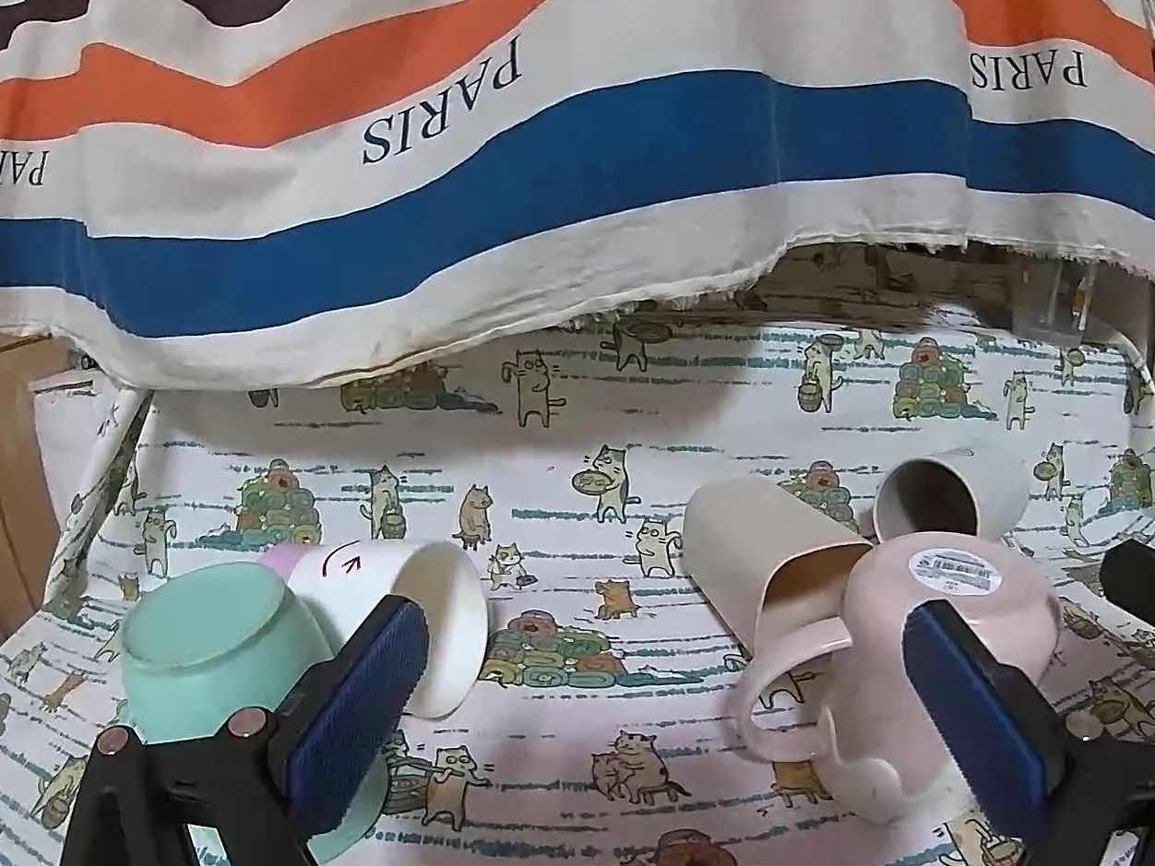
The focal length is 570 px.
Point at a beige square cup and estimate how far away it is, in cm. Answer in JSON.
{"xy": [774, 563], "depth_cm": 23.9}
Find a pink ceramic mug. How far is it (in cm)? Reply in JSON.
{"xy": [876, 751], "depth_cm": 16.1}
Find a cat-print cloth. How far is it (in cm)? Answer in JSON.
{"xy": [579, 838], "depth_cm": 16.1}
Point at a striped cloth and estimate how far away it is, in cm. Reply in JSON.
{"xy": [307, 101], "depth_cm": 26.6}
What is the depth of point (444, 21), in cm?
26.8
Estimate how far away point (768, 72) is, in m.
0.26
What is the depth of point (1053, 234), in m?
0.35
